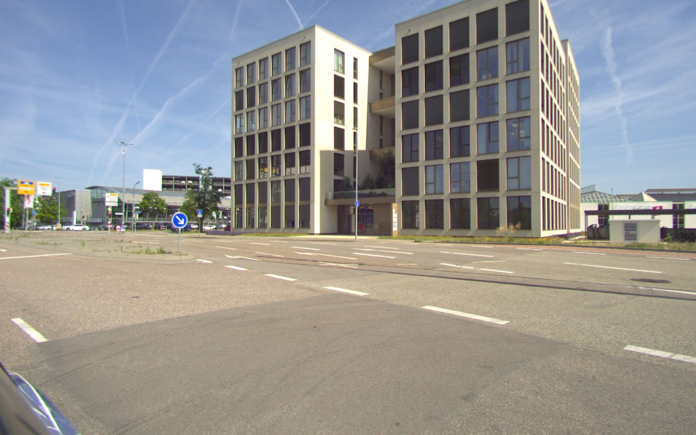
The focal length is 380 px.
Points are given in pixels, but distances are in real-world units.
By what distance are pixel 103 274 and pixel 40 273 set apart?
2.58 m

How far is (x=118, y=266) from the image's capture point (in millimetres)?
13887

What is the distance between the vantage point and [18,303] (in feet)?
23.7

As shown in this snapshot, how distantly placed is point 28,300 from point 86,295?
1.03 m

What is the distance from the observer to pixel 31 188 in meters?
47.9

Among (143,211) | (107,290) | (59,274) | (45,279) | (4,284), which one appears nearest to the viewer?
(107,290)

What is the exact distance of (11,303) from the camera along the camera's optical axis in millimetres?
7150

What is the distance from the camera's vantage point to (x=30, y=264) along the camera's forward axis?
14827 millimetres

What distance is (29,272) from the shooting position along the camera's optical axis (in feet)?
40.7

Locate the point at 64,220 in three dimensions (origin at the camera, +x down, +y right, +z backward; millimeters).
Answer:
(498, -59974, -71851)

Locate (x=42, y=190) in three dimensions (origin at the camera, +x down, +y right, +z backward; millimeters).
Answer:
(-3598, -43941, -48876)

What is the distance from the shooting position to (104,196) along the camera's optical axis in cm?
5484

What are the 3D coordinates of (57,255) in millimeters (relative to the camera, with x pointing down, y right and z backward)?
(1963, -16315, -19081)

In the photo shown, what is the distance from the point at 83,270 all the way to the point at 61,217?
256 feet

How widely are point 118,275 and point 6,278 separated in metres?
3.39

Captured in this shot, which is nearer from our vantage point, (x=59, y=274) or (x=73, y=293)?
(x=73, y=293)

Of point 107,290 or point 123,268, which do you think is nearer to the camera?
point 107,290

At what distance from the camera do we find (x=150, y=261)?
15154 millimetres

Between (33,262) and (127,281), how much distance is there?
385 inches

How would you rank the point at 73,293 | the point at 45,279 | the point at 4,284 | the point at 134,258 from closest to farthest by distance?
the point at 73,293 → the point at 4,284 → the point at 45,279 → the point at 134,258

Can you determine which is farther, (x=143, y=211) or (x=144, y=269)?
(x=143, y=211)

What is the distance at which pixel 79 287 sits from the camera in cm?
910

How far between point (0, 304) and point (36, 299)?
0.58 meters
